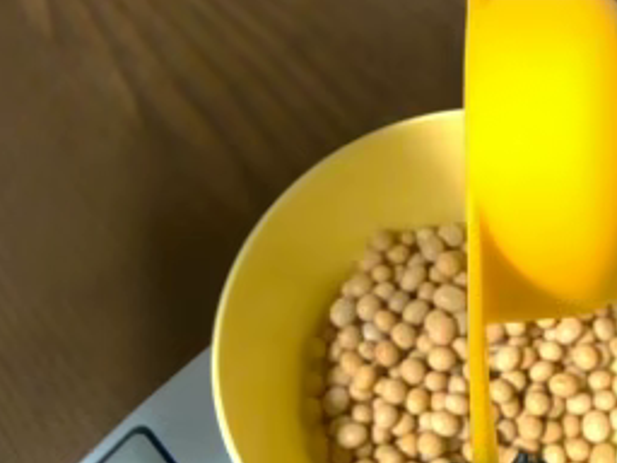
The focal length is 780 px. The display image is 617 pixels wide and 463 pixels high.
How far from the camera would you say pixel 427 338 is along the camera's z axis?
20.5cm

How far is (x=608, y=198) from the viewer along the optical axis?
0.111 meters

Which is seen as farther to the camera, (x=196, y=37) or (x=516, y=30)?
(x=196, y=37)

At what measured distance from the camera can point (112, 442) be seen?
253mm

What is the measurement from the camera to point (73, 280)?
315mm

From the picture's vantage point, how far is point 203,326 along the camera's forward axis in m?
0.290

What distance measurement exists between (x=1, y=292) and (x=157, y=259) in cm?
6.0

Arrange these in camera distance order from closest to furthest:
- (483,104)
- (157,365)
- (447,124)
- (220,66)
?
1. (483,104)
2. (447,124)
3. (157,365)
4. (220,66)

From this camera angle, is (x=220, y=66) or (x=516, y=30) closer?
(x=516, y=30)

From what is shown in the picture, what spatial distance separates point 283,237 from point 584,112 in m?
0.106

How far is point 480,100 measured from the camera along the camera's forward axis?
0.113m

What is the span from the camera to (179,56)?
0.364 metres

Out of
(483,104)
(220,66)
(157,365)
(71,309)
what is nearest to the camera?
(483,104)

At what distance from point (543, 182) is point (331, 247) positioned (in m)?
0.107

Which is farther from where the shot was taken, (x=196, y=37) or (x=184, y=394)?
(x=196, y=37)

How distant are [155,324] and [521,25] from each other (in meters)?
0.208

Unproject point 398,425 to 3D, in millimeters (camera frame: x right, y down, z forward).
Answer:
(23, 50, 198)

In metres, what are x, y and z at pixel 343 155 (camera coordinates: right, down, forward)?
(0.010, -0.019, 0.205)

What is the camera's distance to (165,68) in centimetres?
36.3

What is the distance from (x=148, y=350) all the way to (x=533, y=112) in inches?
8.19

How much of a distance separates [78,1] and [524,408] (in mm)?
304

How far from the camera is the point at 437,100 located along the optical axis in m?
0.315

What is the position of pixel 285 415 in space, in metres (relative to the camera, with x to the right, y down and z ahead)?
(-0.005, 0.045, 0.195)
